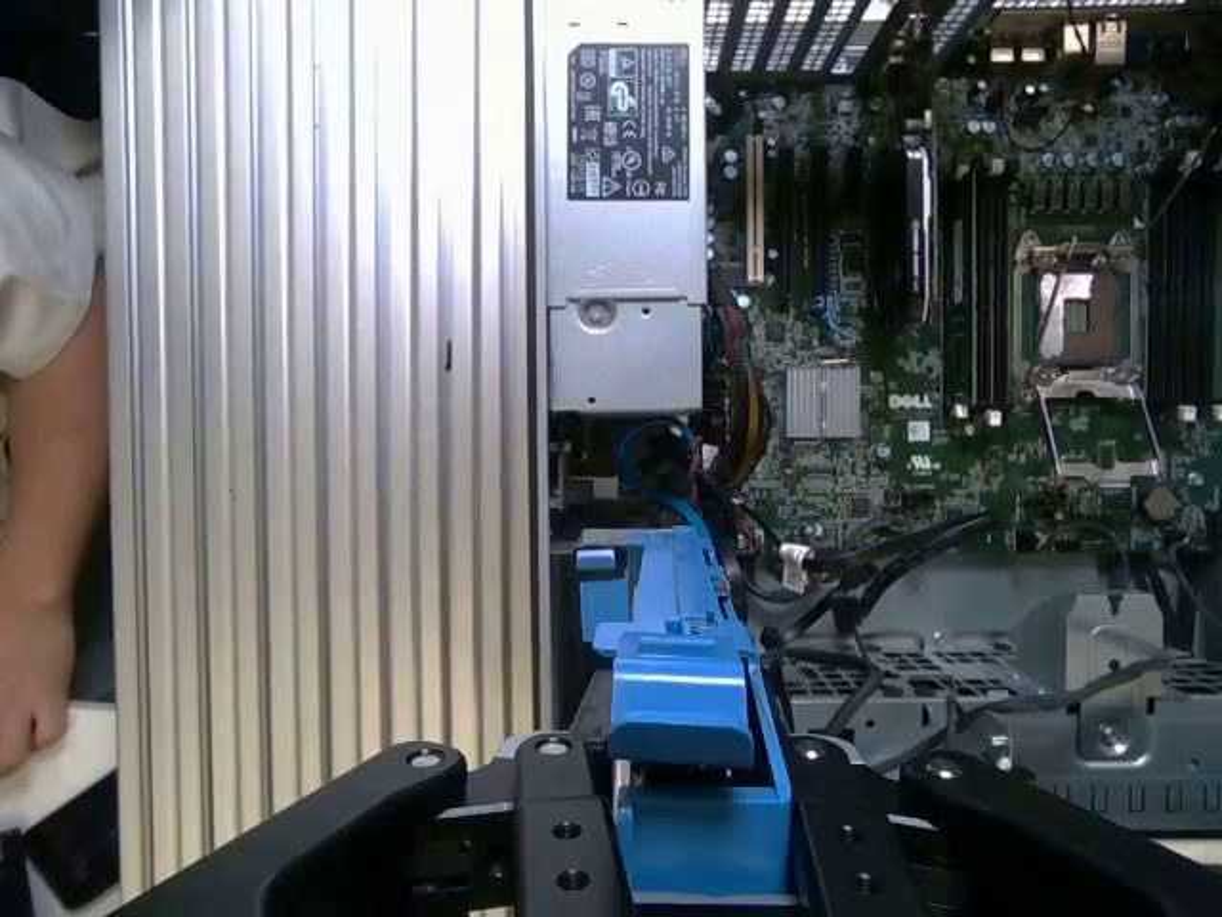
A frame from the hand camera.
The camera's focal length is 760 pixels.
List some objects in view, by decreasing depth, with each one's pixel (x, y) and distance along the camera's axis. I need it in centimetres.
- black smartphone: [75, 849]; 60.0 cm
- black cable: [812, 606]; 46.3 cm
- black cable: [1177, 635]; 46.2 cm
- green computer motherboard: [1060, 371]; 45.2 cm
- black cable: [814, 656]; 45.1 cm
- black cable: [871, 684]; 40.0 cm
- black cable: [778, 688]; 38.2 cm
- black cable: [1129, 673]; 34.8 cm
- black cable: [948, 537]; 31.7 cm
- blue plastic drive caddy: [688, 688]; 11.0 cm

